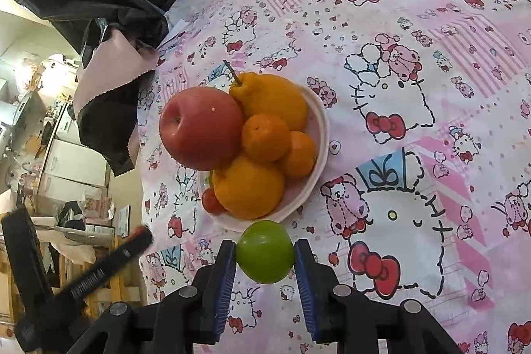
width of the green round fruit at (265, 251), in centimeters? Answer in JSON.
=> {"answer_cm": 3.3}
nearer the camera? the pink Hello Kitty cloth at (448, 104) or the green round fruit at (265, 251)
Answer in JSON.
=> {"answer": "green round fruit"}
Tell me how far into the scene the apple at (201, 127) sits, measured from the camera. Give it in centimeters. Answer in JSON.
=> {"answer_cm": 19.2}
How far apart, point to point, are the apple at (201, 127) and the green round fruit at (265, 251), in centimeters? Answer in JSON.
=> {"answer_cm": 12.4}
